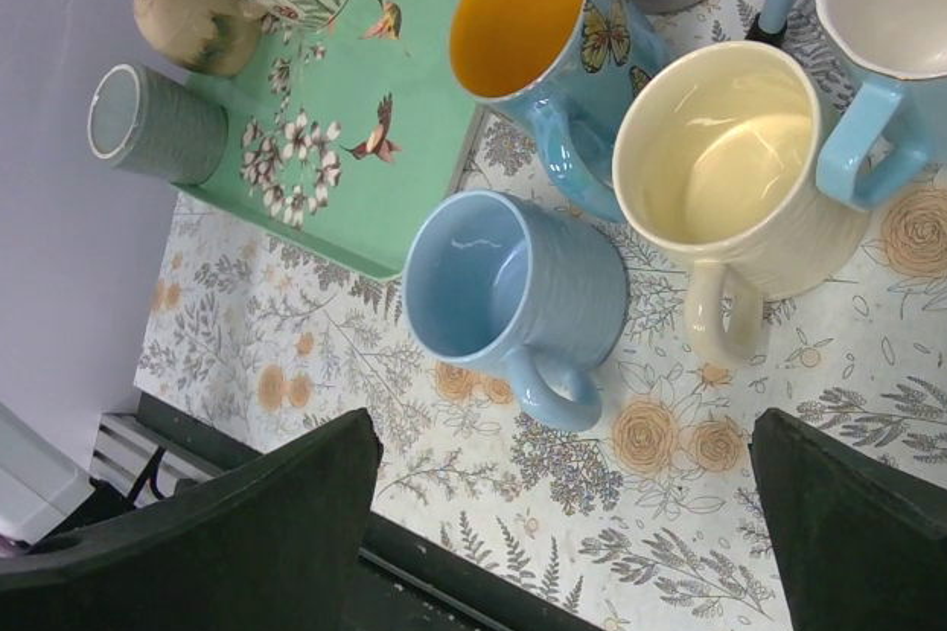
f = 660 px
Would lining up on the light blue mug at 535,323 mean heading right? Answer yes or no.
no
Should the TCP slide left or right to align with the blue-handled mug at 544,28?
left
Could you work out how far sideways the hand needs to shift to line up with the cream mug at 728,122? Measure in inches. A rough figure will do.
right by 3
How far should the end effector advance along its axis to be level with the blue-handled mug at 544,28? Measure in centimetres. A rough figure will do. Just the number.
27
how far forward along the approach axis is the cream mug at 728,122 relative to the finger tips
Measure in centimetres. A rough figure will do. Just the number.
22
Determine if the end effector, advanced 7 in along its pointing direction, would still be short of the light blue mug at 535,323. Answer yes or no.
no
